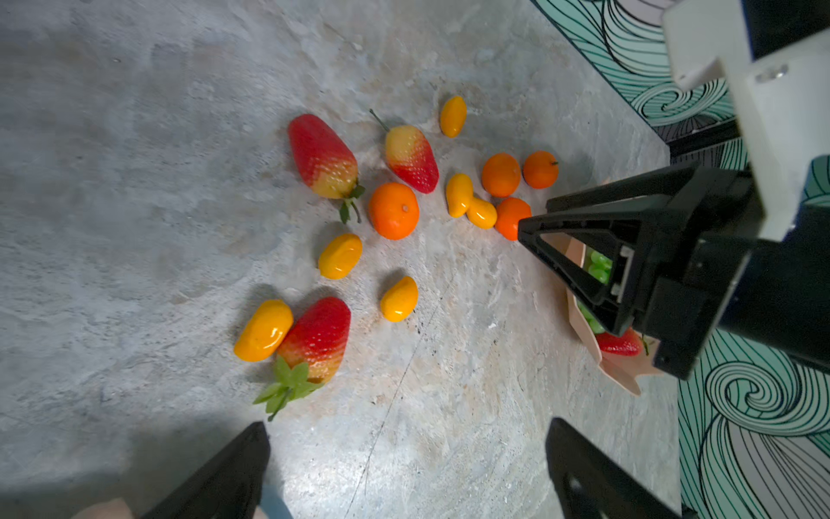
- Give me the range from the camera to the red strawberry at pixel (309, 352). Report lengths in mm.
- about 182 mm
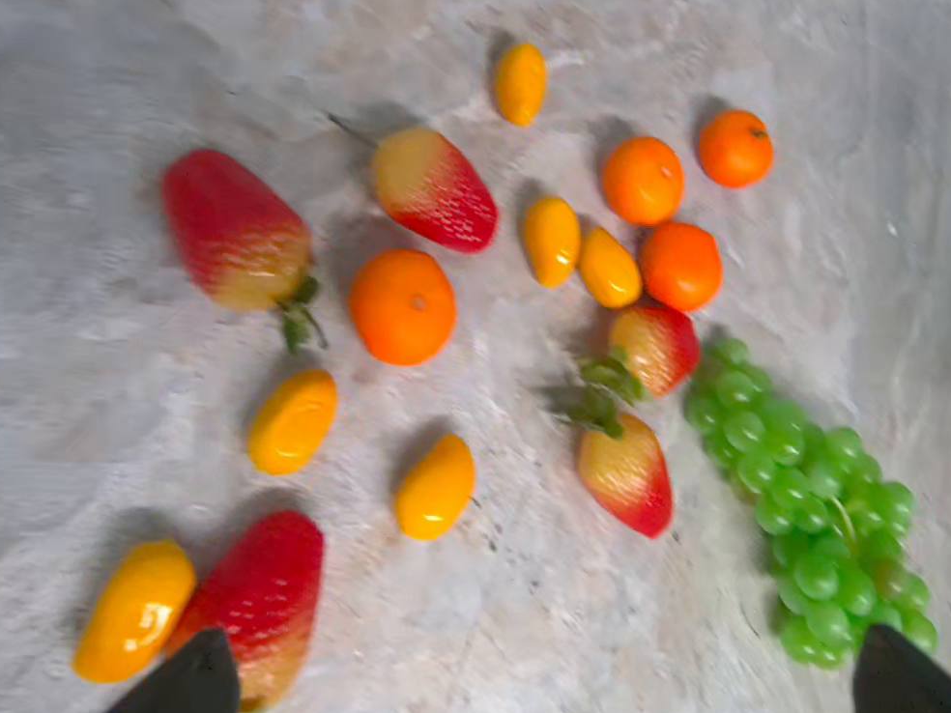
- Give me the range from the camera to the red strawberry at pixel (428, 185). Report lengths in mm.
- about 262 mm
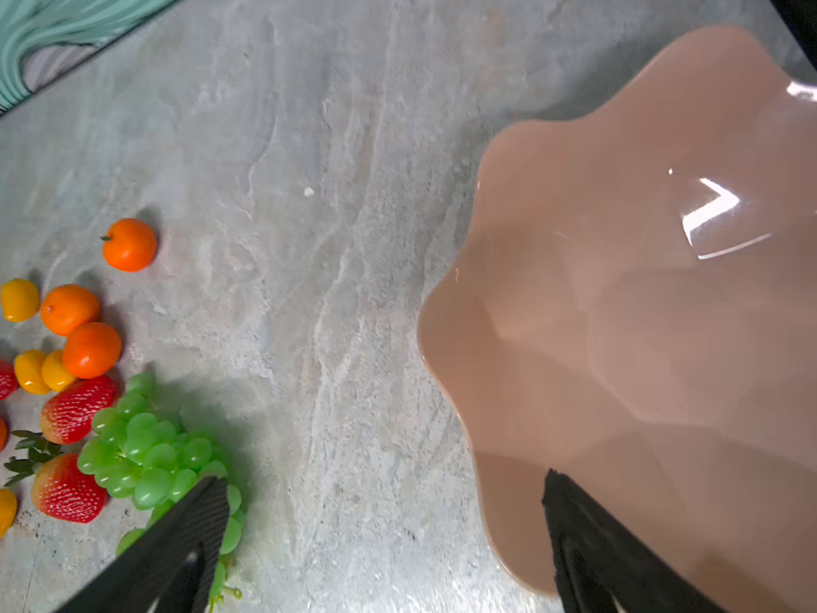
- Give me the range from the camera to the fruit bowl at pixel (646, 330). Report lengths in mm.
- about 205 mm
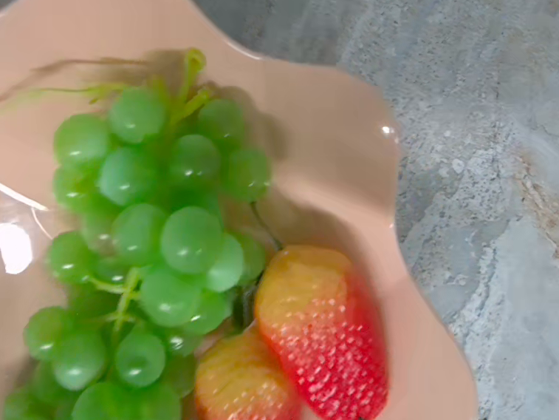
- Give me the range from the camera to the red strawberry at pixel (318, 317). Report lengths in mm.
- about 166 mm
